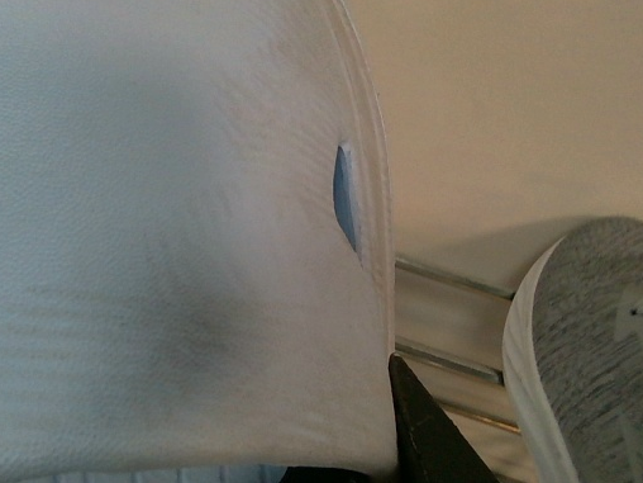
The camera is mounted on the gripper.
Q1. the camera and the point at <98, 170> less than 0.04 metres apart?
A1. nope

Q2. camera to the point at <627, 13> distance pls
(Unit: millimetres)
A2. 232 millimetres

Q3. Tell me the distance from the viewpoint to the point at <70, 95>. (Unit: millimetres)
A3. 74 millimetres

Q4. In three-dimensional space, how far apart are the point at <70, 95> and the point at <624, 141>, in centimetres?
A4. 28.6 centimetres

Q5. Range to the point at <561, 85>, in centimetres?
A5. 26.3 centimetres

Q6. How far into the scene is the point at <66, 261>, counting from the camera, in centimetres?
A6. 6.3 centimetres

